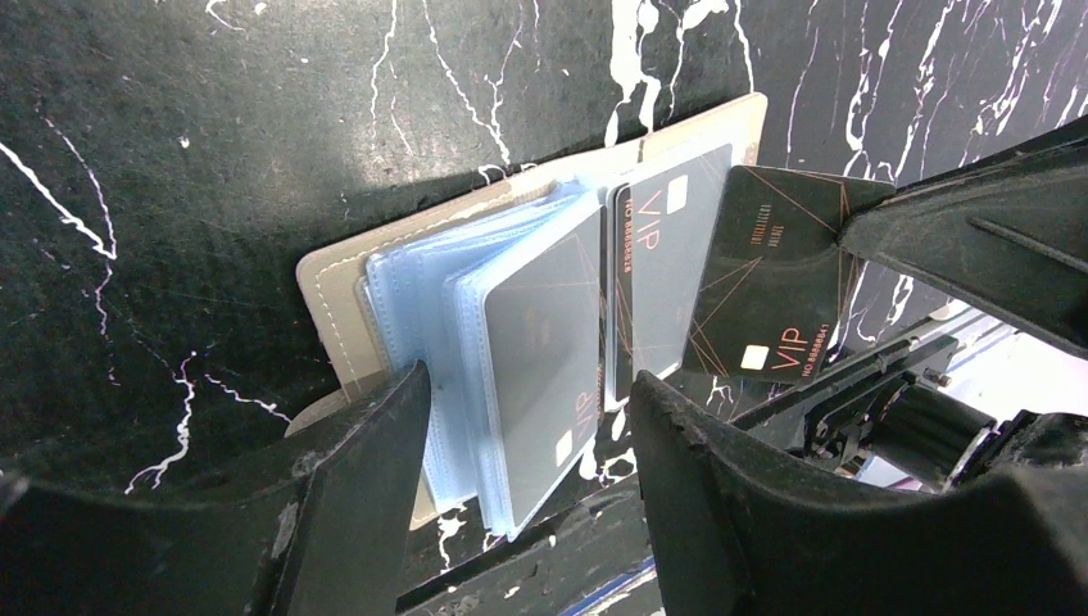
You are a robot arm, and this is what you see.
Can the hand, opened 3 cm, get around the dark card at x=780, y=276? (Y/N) N
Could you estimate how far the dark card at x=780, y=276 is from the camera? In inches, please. It's roughly 8.0 in from the lens.
